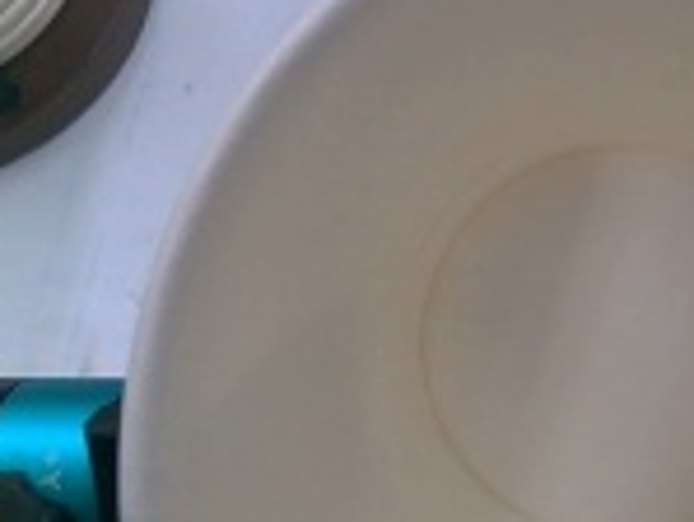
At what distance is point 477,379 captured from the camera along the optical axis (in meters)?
0.11

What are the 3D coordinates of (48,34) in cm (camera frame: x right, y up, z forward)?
(-6.6, 5.1, 24.9)

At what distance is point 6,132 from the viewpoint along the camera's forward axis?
0.803ft

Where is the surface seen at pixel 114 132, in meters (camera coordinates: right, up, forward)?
(-0.052, 0.029, 0.250)

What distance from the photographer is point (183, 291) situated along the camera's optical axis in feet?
0.25

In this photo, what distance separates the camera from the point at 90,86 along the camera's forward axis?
0.25m

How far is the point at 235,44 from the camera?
0.25 meters

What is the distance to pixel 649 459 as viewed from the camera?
0.11 metres

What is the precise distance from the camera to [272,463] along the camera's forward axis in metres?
0.09

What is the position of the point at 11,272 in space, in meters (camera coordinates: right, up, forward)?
(-0.073, -0.003, 0.244)

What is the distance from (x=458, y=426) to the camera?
0.11m

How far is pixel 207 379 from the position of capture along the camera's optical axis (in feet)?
0.26

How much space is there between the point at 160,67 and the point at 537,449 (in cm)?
17.1
